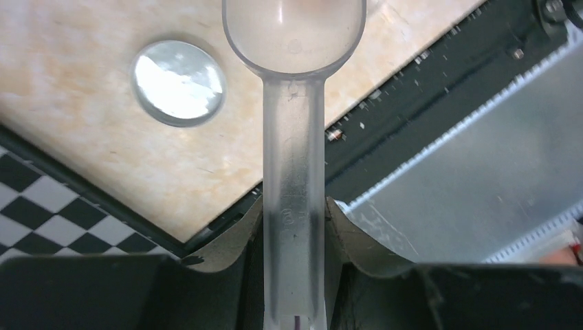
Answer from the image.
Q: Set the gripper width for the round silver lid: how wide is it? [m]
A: 0.086 metres
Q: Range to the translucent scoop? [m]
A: 0.104 metres
